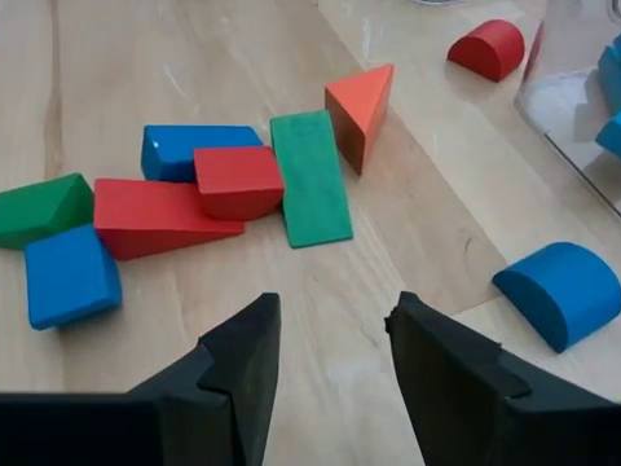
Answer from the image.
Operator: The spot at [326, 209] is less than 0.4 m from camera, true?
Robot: Yes.
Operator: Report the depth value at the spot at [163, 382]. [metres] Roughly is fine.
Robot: Approx. 0.06 m.
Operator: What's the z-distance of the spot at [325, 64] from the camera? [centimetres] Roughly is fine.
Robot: Approx. 28 cm.
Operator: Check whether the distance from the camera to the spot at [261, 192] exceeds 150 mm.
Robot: Yes.
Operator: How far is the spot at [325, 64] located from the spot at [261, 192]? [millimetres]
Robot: Approx. 131 mm.
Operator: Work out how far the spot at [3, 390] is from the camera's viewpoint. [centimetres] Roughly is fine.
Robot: Approx. 16 cm.
